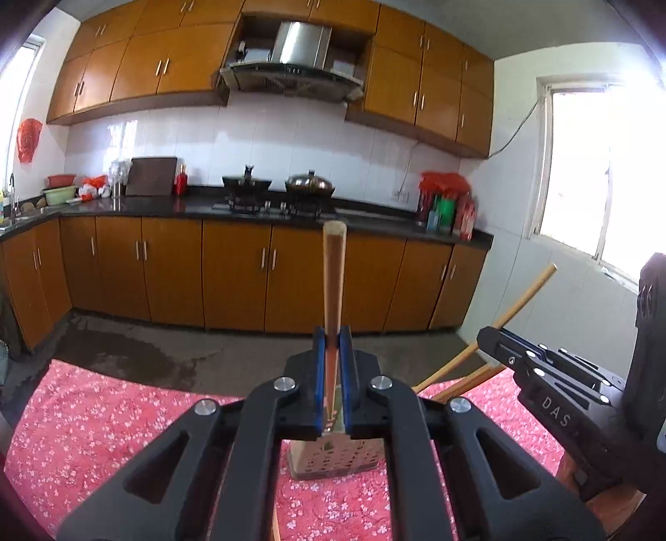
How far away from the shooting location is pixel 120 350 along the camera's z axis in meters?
1.089

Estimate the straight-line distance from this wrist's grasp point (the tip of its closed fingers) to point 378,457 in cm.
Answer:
27.1

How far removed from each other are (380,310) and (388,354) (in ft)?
1.000

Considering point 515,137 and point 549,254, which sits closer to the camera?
point 549,254

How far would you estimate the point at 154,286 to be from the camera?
4.157ft

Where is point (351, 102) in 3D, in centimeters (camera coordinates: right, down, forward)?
(14.3, -121.9, 154.6)

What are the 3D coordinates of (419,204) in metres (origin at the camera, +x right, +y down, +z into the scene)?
(0.736, -0.561, 2.011)

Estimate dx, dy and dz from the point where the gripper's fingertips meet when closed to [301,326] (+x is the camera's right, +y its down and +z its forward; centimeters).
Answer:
(-18.7, 31.3, 145.7)

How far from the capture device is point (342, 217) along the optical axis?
1613mm

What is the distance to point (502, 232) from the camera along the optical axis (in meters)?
1.579

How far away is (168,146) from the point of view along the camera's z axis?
1.465m

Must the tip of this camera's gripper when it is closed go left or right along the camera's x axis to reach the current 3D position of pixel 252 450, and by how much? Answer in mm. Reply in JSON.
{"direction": "left", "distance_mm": 19}

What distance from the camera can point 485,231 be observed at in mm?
1746

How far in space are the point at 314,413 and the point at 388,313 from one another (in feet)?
5.560

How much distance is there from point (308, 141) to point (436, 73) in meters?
1.119

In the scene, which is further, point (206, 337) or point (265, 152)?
point (265, 152)

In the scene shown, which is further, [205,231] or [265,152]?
[265,152]

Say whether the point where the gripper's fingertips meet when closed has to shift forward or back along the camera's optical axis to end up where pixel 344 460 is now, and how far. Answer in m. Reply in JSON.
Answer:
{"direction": "forward", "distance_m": 0.126}

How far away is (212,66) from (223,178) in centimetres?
75.7

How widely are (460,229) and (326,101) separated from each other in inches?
55.66

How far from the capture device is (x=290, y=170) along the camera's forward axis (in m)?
1.760

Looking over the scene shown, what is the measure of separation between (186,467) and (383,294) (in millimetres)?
1634

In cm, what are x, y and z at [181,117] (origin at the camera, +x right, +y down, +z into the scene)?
(-112.3, -115.3, 141.0)

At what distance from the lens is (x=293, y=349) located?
5.038ft

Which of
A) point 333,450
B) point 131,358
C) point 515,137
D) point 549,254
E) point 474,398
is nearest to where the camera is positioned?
point 333,450

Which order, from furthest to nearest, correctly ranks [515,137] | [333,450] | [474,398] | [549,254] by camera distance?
[515,137], [549,254], [474,398], [333,450]

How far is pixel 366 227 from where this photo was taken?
146.7 cm
